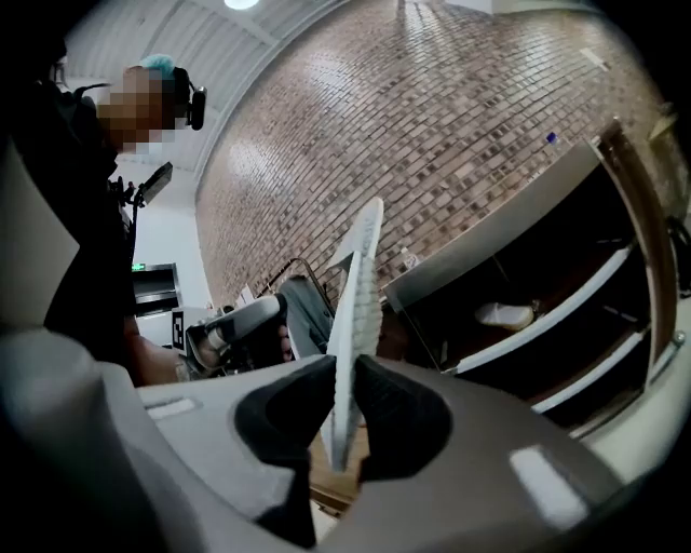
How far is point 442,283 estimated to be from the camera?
353mm

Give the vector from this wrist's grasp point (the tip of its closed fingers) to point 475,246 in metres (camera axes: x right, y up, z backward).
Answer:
(0.287, 0.119, -0.196)

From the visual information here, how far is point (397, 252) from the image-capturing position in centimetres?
85.0

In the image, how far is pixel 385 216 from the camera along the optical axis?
0.861 metres

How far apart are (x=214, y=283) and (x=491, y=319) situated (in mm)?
3243

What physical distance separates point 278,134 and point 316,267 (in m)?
1.444

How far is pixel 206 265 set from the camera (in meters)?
2.392

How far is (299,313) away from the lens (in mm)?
719

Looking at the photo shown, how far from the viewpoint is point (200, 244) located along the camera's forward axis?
2576 millimetres

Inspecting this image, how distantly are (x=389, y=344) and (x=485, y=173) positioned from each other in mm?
911

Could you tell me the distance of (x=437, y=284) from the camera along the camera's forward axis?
1.176 ft

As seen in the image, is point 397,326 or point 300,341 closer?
point 397,326

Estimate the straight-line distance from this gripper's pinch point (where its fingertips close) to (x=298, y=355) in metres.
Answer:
0.657

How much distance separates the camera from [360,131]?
86.2 centimetres

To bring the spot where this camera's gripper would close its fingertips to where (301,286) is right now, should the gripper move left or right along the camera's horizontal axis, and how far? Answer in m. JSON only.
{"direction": "left", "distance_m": 0.252}

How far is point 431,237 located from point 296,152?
1.256m

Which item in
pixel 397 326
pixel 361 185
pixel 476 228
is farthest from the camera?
pixel 361 185

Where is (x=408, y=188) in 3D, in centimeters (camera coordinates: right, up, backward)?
(32.2, 47.2, -78.2)

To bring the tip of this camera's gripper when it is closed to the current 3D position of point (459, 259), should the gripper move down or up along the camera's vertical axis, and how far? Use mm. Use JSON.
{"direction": "up", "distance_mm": 91}

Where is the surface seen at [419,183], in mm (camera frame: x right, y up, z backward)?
(373, 492, -749)

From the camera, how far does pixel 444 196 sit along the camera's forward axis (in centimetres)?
70.0

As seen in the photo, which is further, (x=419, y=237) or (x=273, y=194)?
(x=273, y=194)

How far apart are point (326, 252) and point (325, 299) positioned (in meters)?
0.373

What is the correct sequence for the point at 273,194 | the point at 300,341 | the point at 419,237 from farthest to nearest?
1. the point at 273,194
2. the point at 419,237
3. the point at 300,341

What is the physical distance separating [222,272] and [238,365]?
244.7 centimetres

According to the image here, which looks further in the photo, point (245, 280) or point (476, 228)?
point (245, 280)

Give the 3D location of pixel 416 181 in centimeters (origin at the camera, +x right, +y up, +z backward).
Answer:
(35.9, 50.2, -75.7)
